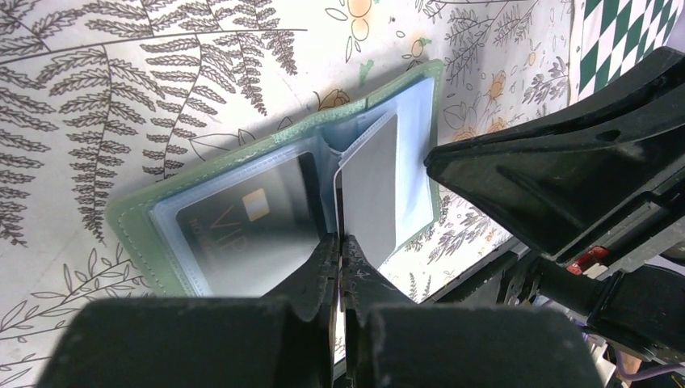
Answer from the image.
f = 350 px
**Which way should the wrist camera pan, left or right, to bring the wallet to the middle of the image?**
left

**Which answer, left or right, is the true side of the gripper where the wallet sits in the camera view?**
left

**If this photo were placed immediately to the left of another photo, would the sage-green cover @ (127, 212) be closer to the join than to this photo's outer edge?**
no

